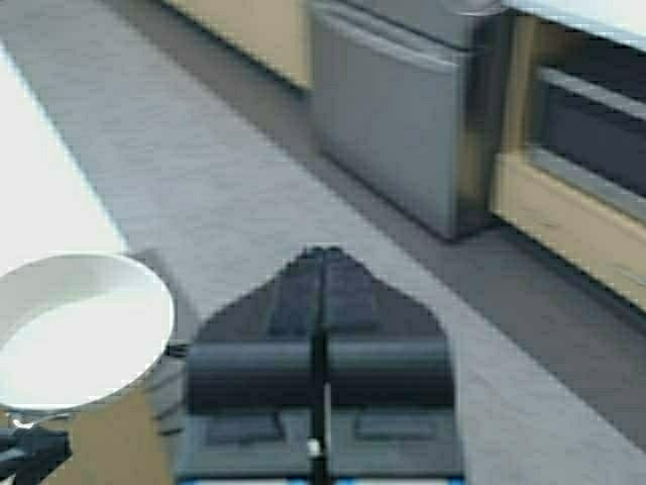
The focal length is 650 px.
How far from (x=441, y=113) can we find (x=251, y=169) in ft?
3.063

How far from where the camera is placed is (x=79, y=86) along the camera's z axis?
3.120m

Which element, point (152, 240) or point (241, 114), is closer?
point (152, 240)

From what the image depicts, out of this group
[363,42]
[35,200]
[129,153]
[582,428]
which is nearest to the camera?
[35,200]

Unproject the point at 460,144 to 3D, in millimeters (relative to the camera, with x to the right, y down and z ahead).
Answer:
(291, -219, 1733)

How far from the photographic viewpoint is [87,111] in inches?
114.06

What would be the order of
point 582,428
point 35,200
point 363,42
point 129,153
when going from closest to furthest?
1. point 35,200
2. point 582,428
3. point 363,42
4. point 129,153

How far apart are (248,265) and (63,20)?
281.3 cm

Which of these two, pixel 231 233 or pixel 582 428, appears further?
pixel 231 233

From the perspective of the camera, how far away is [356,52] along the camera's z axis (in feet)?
6.354

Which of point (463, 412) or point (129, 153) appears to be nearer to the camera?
point (463, 412)

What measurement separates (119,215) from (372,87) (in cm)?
96.3

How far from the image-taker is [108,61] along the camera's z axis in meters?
3.375

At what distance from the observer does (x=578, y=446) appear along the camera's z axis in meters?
1.384

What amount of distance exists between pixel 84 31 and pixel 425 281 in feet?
9.536

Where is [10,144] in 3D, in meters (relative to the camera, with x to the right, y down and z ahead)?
(-0.539, -0.130, 1.021)

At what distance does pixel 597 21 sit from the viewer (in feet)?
4.605

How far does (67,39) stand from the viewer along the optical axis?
143.08 inches

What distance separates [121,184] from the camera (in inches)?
93.57

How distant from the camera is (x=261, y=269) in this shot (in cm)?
190.0

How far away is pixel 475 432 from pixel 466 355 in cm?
22.7

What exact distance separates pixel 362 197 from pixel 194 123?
980 mm

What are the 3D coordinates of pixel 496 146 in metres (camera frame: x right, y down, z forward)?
(0.401, -0.225, 1.801)
